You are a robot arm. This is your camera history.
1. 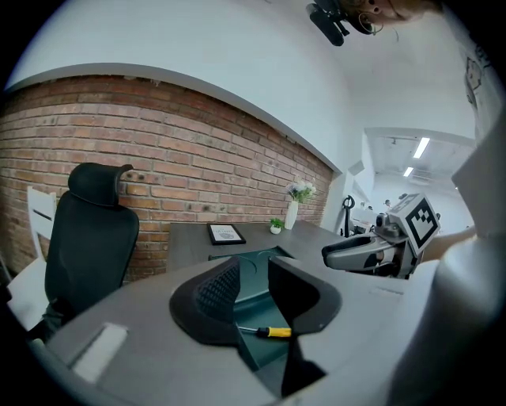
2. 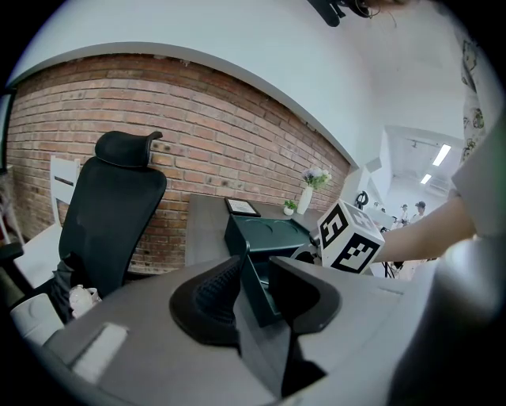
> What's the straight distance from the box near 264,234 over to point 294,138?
About 771 mm
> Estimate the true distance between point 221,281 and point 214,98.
About 732 mm
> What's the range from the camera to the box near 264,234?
About 290 mm
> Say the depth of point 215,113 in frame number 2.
About 518 mm
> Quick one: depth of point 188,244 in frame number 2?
About 262 mm
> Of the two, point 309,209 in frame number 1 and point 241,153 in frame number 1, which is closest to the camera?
Point 241,153 in frame number 1
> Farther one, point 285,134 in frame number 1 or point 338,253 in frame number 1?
Point 285,134 in frame number 1
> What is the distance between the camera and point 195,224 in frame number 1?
About 596 mm
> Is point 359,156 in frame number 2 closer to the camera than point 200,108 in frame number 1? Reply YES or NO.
NO
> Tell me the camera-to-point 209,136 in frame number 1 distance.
About 545 mm
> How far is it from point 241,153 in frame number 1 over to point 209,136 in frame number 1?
About 211 mm
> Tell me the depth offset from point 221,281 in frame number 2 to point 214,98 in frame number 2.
About 402 mm
